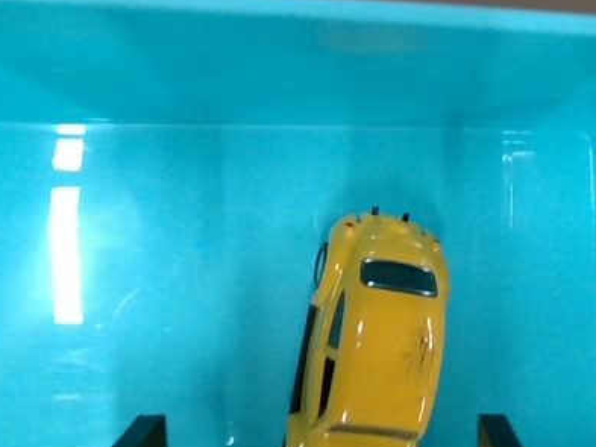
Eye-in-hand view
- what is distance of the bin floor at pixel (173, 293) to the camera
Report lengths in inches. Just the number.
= 8.2
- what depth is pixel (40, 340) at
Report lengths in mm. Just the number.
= 202
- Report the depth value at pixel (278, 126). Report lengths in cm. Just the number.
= 20.9
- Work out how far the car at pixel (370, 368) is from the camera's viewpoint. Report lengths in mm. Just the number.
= 182
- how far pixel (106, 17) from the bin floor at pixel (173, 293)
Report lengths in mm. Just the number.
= 110
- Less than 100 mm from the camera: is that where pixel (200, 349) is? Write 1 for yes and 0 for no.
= 0
